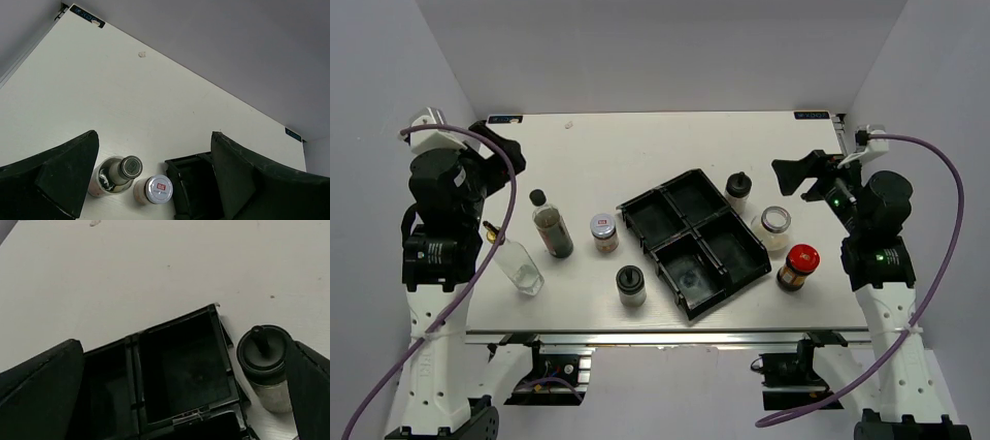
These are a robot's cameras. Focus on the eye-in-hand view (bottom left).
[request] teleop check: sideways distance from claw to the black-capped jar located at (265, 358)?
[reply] Right by 7 cm
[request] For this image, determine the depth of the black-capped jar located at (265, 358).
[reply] Roughly 39 cm
